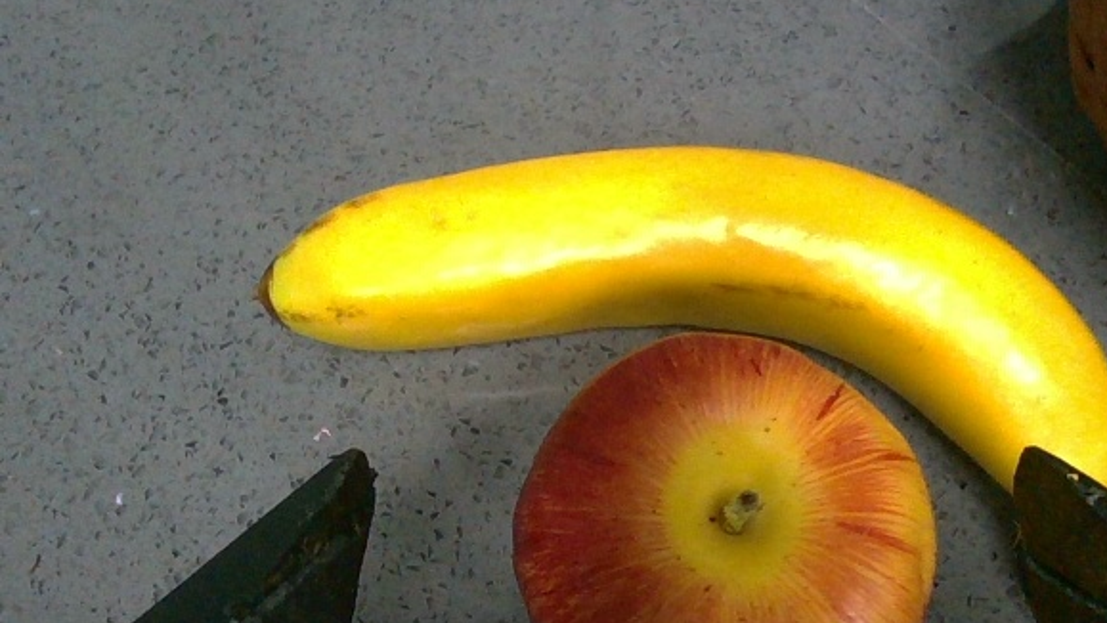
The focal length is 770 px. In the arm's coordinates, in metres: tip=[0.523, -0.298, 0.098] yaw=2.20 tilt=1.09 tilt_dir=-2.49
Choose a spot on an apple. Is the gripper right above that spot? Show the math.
Apple: at (725, 537)
Where the gripper would land: (675, 484)
Error right in the picture ≈ 0.006 m
Error up in the picture ≈ -0.007 m
Picture right, in the arm's axes = (cos(yaw), sin(yaw)) = (cos(2.20), sin(2.20)) = (-0.589, 0.808)
Picture up, in the arm's axes = (-sin(yaw), cos(yaw)) = (-0.808, -0.589)
Move = error right × picture right + error up × picture up = 0.006 × (-0.589, 0.808) + (-0.007) × (-0.808, -0.589) = (0.002, 0.009) m
New position = tip + move = (0.523, -0.298) + (0.002, 0.009) = (0.525, -0.289) m
Length of the move = √(0.002² + 0.009²) = 0.009 m
Lined up (within 0.02 m)? 0.009 < 0.02, so yes
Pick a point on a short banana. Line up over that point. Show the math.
Short banana: at (706, 262)
Where the gripper would land: (675, 484)
Error right in the picture ≈ 0.009 m
Error up in the picture ≈ 0.058 m
Picture right, in the arm's axes = (cos(yaw), sin(yaw)) = (cos(2.20), sin(2.20)) = (-0.589, 0.808)
Picture up, in the arm's axes = (-sin(yaw), cos(yaw)) = (-0.808, -0.589)
Move = error right × picture right + error up × picture up = 0.009 × (-0.589, 0.808) + 0.058 × (-0.808, -0.589) = (-0.052, -0.027) m
New position = tip + move = (0.523, -0.298) + (-0.052, -0.027) = (0.471, -0.325) m
Length of the move = √((-0.052)² + (-0.027)²) = 0.059 m
Lined up before the move (within 0.02 m)? 0.059 ≥ 0.02, so no
